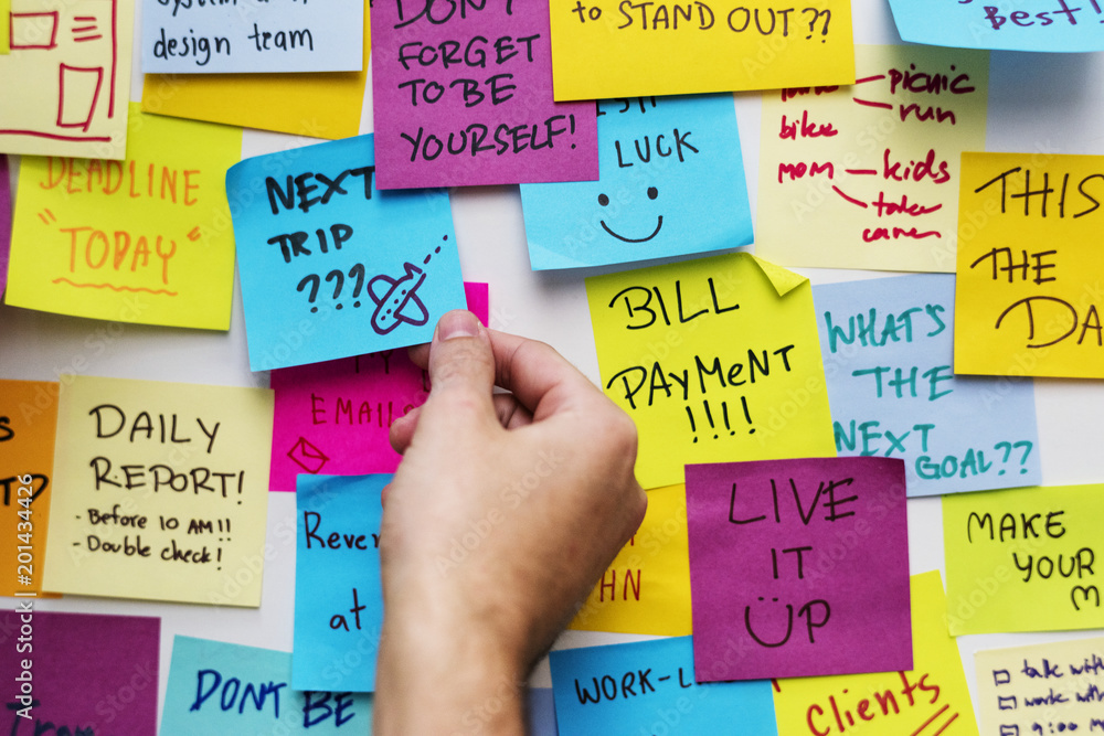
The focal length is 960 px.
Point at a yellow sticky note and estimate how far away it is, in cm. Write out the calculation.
Position in the image: (712, 363)
Edge pixels: (586, 292), (831, 429)
Apparent size = √((831 - 586)² + (429 - 292)²) = 281 px
Actual size ≈ 9.6 cm
Distance from the camera = focal length × actual size / apparent size = 960 × 9.6 / 281 = 32.8 cm
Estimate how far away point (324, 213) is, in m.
0.323
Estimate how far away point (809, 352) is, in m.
0.332
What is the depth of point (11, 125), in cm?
31.6
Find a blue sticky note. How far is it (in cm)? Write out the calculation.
Position in the image: (337, 255)
Edge pixels: (226, 193), (463, 308)
Apparent size = √((463 - 226)² + (308 - 193)²) = 263 px
Actual size ≈ 8.8 cm
Distance from the camera = focal length × actual size / apparent size = 960 × 8.8 / 263 = 32.1 cm
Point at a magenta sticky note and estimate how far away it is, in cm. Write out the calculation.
Position in the image: (798, 567)
Edge pixels: (690, 589), (906, 545)
Apparent size = √((906 - 690)² + (589 - 545)²) = 220 px
Actual size ≈ 7.7 cm
Distance from the camera = focal length × actual size / apparent size = 960 × 7.7 / 220 = 33.6 cm
